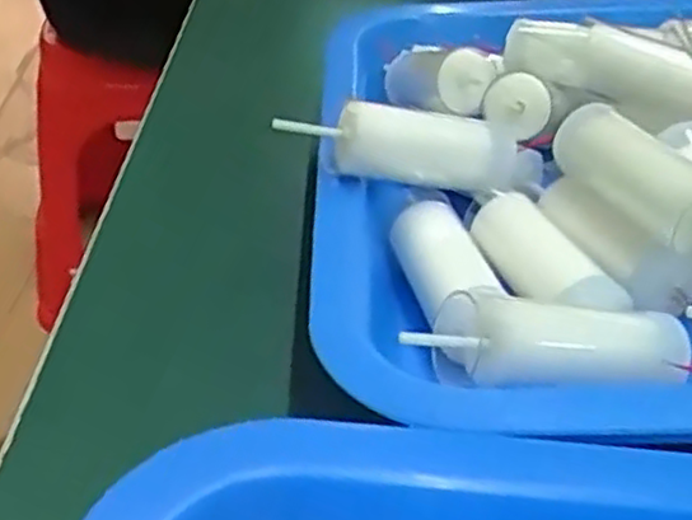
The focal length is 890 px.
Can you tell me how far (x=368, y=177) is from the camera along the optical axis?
24.6cm

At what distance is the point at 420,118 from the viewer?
0.808 ft

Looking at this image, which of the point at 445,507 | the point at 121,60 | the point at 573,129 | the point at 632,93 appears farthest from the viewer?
the point at 121,60

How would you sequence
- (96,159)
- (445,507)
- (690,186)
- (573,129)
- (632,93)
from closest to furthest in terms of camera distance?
(445,507), (690,186), (573,129), (632,93), (96,159)

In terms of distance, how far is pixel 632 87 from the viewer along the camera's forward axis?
0.27m

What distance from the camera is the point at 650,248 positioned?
221 mm

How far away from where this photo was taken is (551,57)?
27.9 cm

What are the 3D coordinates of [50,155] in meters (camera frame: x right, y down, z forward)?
(-0.398, -0.140, 1.194)

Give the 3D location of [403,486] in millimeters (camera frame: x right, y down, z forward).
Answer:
(10, 40, 157)

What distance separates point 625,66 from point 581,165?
0.04 meters

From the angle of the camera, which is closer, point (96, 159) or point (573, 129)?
point (573, 129)

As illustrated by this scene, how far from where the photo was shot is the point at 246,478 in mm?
154

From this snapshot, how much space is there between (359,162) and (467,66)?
58 millimetres

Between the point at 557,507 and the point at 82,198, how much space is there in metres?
1.13

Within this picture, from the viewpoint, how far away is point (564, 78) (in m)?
0.28

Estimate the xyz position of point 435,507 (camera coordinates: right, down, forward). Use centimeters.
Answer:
(1.6, 4.3, 15.7)

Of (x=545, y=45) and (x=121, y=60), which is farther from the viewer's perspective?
(x=121, y=60)

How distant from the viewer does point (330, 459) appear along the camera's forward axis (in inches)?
6.30

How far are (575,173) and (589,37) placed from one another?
5.1cm

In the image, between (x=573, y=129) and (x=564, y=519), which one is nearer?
(x=564, y=519)

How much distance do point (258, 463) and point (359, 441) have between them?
0.02 m

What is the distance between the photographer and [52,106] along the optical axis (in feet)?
3.82
